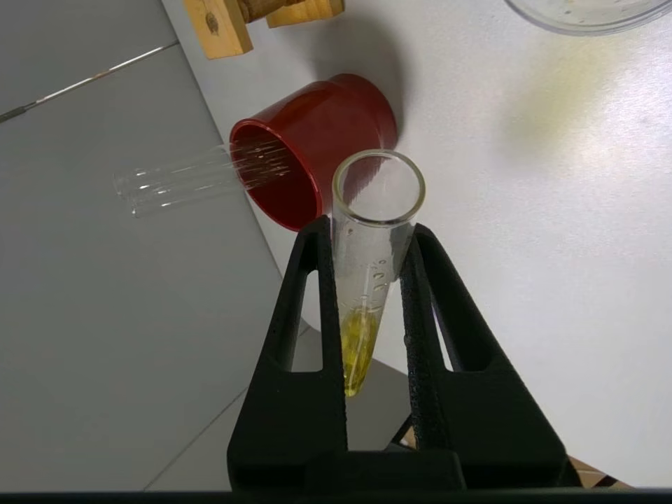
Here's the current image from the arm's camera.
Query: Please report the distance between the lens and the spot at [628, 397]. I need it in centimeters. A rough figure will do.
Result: Around 32 centimeters.
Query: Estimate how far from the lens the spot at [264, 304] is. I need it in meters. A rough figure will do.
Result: Around 0.60 meters.
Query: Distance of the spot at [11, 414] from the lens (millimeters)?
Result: Around 407 millimeters.
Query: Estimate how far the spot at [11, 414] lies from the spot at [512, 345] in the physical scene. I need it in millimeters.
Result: Around 451 millimeters.
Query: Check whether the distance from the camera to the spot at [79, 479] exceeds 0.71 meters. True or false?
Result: False.
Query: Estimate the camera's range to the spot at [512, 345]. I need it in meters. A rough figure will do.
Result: Around 0.38 meters.
